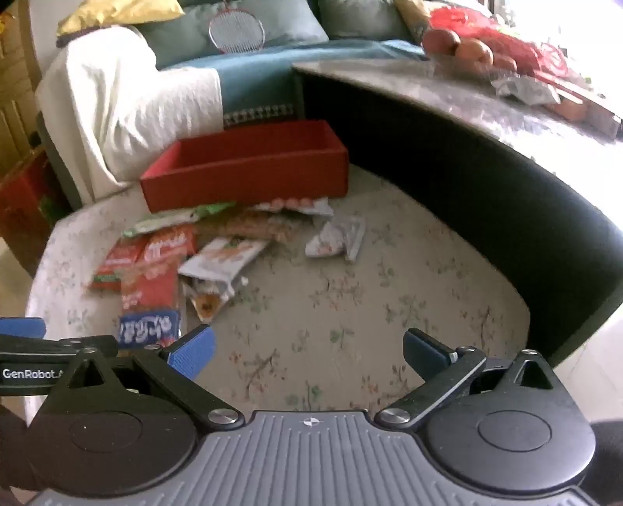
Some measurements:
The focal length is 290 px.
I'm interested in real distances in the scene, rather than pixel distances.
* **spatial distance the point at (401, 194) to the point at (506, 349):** 26 centimetres
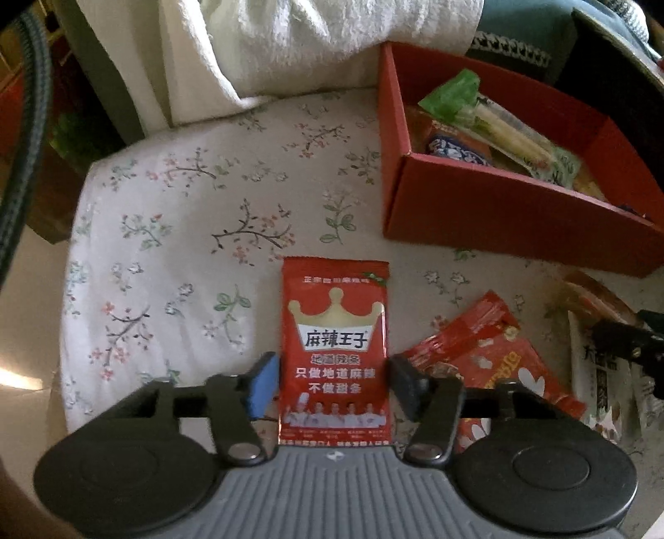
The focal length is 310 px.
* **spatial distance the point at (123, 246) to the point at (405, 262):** 20 centimetres
